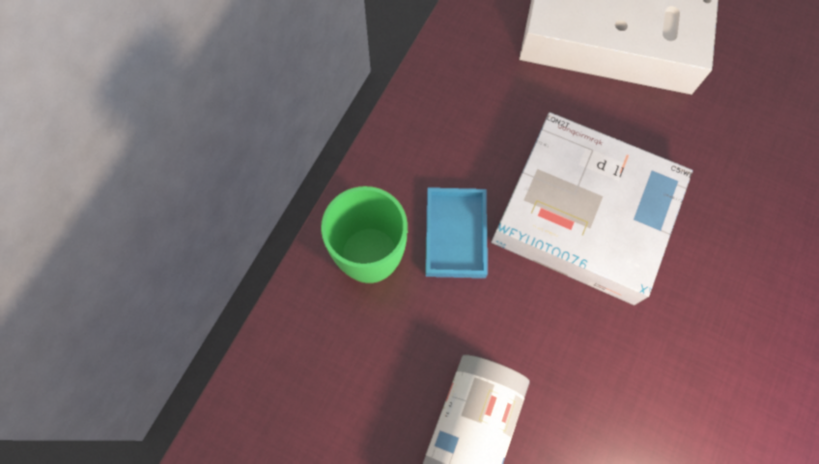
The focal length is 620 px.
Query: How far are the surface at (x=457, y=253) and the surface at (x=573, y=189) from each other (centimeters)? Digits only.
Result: 12.4
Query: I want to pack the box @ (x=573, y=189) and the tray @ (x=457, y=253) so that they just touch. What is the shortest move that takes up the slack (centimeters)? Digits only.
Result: 0.6
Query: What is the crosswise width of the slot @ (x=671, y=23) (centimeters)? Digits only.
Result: 1.5
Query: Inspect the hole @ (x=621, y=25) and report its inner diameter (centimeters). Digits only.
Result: 1.3
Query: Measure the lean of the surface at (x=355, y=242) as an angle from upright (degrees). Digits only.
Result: 89
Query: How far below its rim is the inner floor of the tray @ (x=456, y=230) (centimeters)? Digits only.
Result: 1.1
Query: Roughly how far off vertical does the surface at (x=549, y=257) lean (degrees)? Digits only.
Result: 1
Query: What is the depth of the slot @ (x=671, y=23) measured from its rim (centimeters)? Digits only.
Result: 0.8
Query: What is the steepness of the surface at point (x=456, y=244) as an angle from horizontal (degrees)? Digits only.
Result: 0
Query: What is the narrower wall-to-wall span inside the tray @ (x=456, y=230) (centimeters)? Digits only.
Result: 5.0
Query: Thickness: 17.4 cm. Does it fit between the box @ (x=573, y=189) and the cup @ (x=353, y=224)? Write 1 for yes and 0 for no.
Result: 0
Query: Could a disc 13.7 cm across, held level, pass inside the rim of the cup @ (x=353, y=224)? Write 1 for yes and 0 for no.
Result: 0
